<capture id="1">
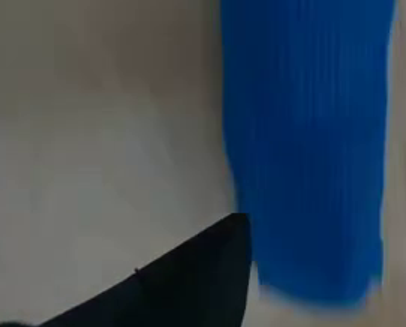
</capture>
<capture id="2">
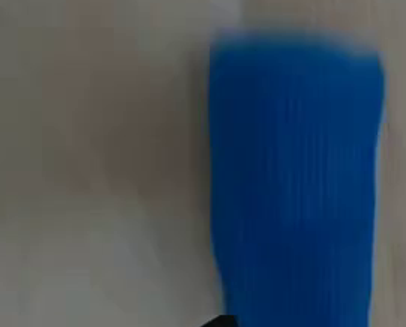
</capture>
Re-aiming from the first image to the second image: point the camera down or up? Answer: Up
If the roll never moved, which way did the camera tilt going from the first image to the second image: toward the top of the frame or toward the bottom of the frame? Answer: Toward the top of the frame
